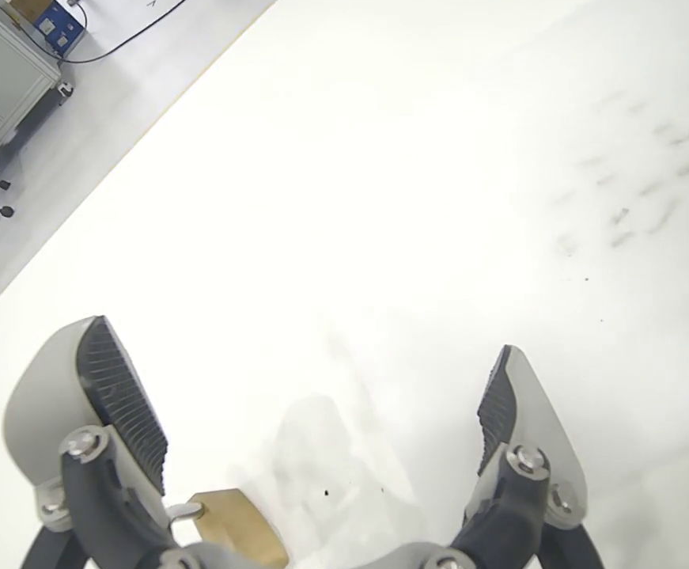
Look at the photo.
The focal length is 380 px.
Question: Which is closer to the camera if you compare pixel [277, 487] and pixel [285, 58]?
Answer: pixel [277, 487]

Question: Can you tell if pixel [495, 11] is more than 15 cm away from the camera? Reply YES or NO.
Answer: YES

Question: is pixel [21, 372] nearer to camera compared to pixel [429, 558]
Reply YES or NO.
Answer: NO

